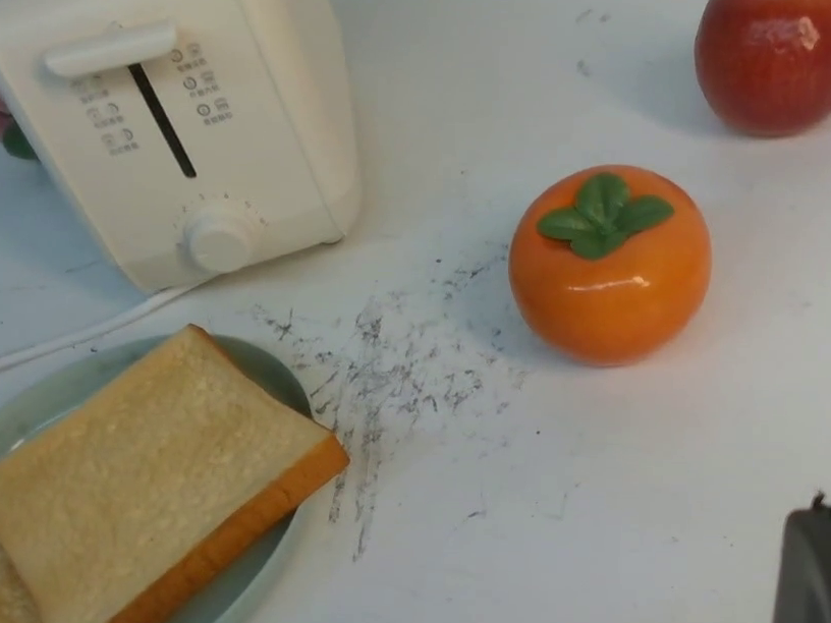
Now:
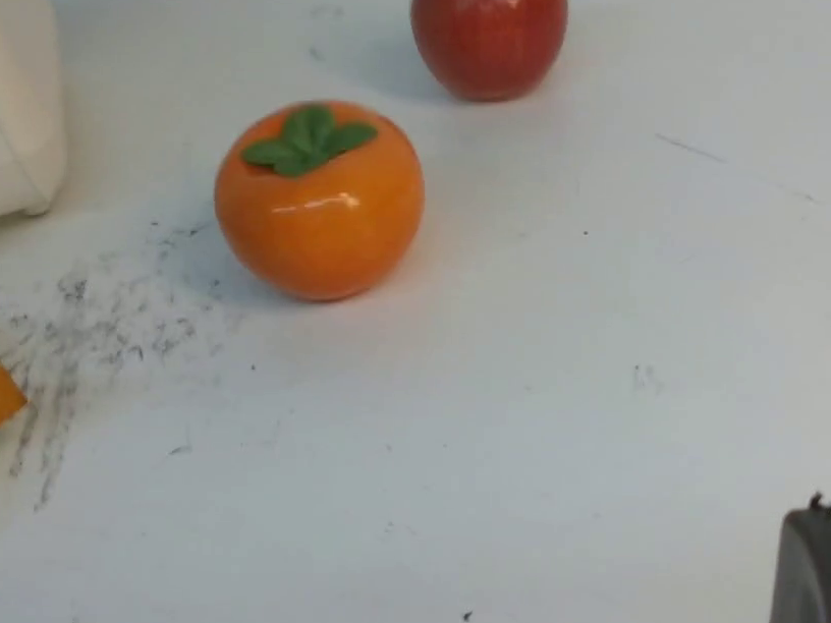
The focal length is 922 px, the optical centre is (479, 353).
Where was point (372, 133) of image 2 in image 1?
[667, 211]
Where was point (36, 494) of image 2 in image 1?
[353, 542]
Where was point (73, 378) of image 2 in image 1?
[377, 424]
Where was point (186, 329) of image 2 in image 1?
[474, 382]
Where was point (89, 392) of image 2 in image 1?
[391, 441]
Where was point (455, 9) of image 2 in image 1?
[746, 51]
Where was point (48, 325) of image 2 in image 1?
[350, 364]
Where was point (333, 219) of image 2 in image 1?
[625, 300]
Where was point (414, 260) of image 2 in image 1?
[694, 324]
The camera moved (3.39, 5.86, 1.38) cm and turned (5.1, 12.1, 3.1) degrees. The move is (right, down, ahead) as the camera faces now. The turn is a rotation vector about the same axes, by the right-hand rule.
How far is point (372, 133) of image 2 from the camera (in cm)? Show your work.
In image 1: (667, 211)
Lens distortion: small
Without the rotation = (667, 211) rotated by (-5.1, -12.1, -3.1) degrees = (463, 292)
Parallax in y = 292 - 133 = 159 px
Pixels from centre = 292 - 353 = -61 px
Depth = (focal length × move down - pixels from centre × move ahead) / parallax = (922 × 5.86 - (-61) × 1.38) / 159 = (5402.92 - (-84.18)) / 159 = 5487.1 / 159 = 34.5 cm
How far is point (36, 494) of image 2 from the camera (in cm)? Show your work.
In image 1: (353, 542)
Lens distortion: small
Without the rotation = (353, 542) rotated by (-5.1, -12.1, -3.1) degrees = (154, 655)
Parallax in y = 655 - 494 = 161 px
Pixels from centre = 655 - 353 = 302 px
Depth = (focal length × move down - pixels from centre × move ahead) / parallax = (922 × 5.86 - 302 × 1.38) / 161 = (5402.92 - 416.76) / 161 = 4986.16 / 161 = 31.0 cm
